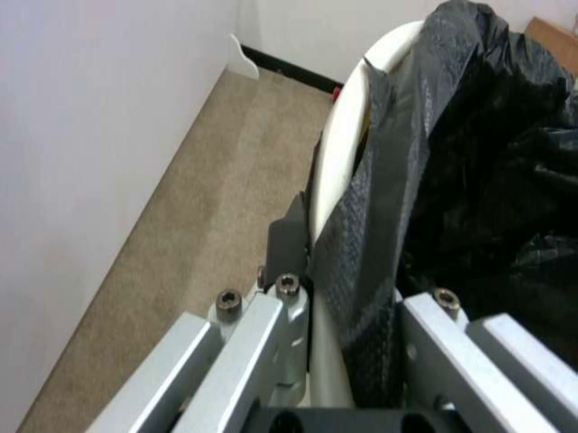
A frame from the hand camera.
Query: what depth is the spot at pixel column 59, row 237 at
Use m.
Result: 0.382m
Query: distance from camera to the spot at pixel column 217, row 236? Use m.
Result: 0.675m
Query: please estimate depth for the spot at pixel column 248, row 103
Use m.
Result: 1.030m
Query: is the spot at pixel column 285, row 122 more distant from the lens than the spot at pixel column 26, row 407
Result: yep
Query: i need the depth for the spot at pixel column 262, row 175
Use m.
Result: 0.833m
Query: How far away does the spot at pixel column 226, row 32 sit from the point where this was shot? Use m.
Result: 0.933m
